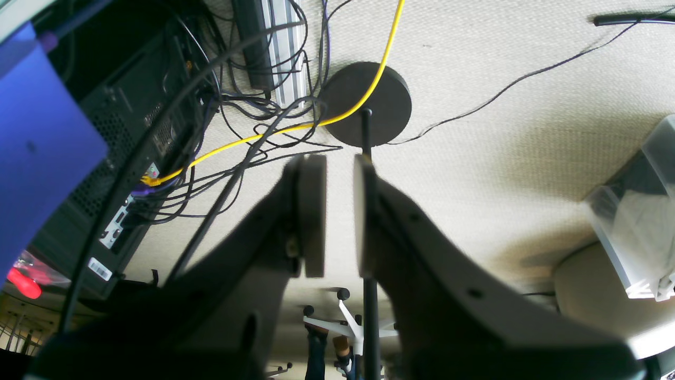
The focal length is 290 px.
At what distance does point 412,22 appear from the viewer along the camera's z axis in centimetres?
58.0

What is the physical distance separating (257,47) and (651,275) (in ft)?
3.654

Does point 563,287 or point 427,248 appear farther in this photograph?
point 563,287

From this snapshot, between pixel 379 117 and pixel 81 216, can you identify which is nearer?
pixel 81 216

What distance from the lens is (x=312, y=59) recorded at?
650 mm

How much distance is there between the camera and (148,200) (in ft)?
1.619

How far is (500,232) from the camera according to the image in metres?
1.139

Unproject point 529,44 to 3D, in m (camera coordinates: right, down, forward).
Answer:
(0.395, -0.305, 0.597)

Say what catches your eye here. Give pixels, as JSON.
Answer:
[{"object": "yellow cable", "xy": [345, 115]}]

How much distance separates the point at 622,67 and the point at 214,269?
89.5cm

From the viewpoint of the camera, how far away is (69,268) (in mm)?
358

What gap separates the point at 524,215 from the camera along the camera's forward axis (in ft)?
3.406

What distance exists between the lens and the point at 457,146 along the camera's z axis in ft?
2.690

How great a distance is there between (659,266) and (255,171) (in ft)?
3.761

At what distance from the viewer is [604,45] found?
58.7 cm

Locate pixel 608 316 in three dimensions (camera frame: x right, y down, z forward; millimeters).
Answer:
(932, 436, 986)

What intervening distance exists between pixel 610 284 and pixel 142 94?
1467 mm

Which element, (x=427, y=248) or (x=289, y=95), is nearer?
(x=427, y=248)
